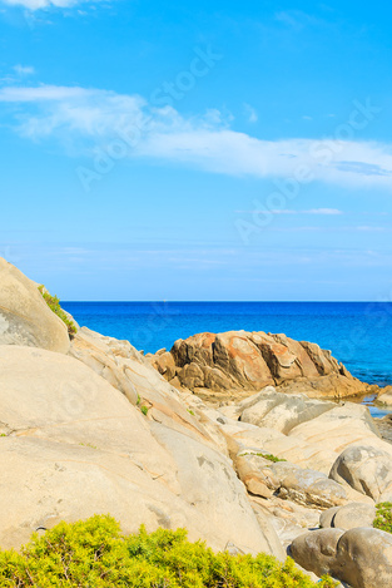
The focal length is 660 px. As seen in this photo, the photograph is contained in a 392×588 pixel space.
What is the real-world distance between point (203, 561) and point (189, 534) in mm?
1567

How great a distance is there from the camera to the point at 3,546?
6513mm

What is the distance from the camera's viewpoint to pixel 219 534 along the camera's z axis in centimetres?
855

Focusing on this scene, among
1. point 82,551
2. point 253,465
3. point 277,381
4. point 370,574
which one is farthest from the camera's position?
point 277,381

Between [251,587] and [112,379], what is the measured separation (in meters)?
6.91

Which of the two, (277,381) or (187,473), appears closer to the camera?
(187,473)

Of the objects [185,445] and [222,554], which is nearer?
[222,554]

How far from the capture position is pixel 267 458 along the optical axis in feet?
55.9

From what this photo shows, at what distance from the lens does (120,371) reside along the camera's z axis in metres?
13.1

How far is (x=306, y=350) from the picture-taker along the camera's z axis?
4348 centimetres

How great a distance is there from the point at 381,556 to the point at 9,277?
328 inches

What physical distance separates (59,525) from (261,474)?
9567 millimetres

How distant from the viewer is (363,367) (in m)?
58.6

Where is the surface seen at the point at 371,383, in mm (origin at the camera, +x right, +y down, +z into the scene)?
(13052, 6729, 48051)

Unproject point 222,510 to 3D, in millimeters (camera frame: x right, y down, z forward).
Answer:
(388, 3208, 9355)

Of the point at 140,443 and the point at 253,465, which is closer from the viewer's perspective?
the point at 140,443

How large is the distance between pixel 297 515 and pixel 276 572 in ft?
24.3

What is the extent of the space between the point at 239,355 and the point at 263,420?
16649 millimetres

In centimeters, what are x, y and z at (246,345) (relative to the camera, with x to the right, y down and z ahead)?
(321, 340, 4164)

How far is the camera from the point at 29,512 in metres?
6.79

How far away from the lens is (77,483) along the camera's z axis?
7.16 meters

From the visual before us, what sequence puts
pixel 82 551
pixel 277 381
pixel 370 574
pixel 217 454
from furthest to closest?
pixel 277 381 > pixel 217 454 > pixel 370 574 > pixel 82 551

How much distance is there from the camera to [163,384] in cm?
1545
